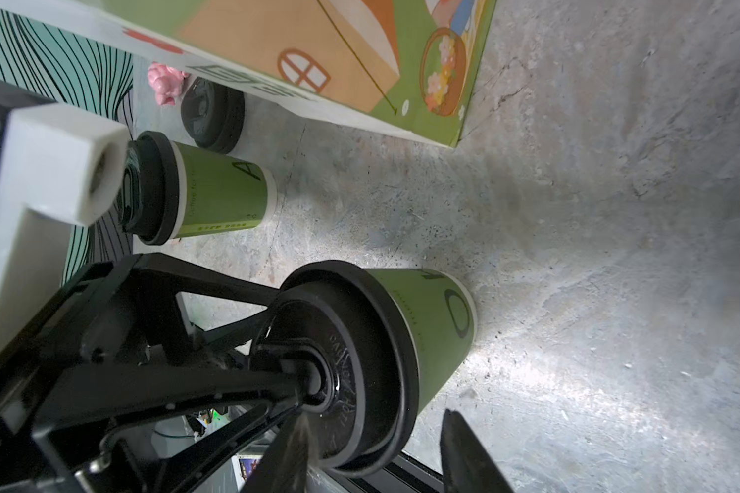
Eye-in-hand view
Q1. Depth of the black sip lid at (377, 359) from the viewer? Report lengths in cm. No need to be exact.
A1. about 13 centimetres

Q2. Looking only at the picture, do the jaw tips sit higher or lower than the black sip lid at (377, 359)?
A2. lower

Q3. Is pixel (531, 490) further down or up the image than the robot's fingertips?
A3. down

